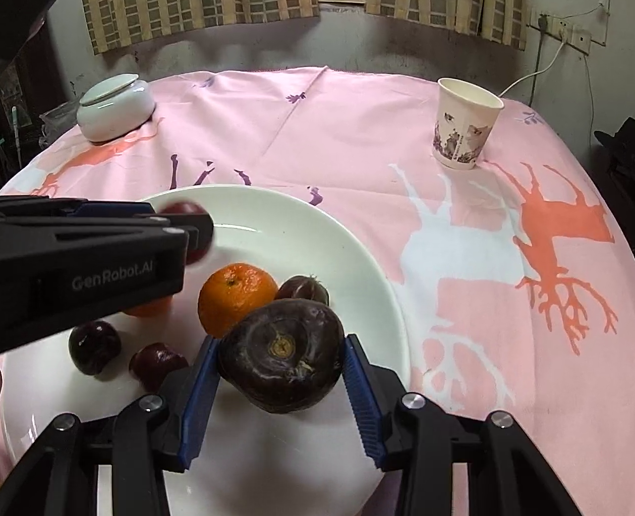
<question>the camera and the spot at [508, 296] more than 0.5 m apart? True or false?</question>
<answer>false</answer>
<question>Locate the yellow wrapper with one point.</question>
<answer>not in the image</answer>
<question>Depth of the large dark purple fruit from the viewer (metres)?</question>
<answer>0.104 m</answer>
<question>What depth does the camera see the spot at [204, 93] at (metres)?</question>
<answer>0.455 m</answer>
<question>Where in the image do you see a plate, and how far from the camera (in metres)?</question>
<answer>[288, 228], 0.210 m</answer>
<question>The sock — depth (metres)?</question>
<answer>no sock in view</answer>
